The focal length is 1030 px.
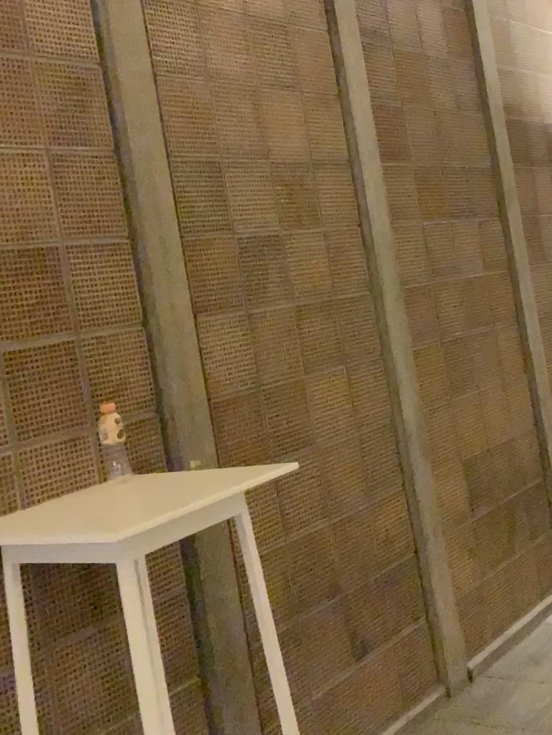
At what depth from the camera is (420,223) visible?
4.27 meters

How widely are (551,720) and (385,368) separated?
4.43ft

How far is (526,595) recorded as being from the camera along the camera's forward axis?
4690mm

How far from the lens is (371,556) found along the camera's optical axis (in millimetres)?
3750

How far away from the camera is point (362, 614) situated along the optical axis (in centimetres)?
368

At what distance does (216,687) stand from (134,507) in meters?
0.86

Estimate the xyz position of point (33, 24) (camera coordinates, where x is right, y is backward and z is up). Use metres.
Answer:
(-0.66, -2.74, 0.93)

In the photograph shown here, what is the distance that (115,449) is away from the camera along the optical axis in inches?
110

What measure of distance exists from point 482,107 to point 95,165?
261 centimetres

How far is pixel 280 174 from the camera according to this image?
11.7 ft

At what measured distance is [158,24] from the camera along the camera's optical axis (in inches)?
124

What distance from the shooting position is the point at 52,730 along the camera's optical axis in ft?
8.63

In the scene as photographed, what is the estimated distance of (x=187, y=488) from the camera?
8.16 ft

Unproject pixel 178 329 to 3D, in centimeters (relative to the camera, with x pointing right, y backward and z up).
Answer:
(-29, -306, 11)

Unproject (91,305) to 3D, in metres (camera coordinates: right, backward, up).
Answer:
(-0.50, -2.82, 0.17)

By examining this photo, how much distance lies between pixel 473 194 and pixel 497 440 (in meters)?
1.13

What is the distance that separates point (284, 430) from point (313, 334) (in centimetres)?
38
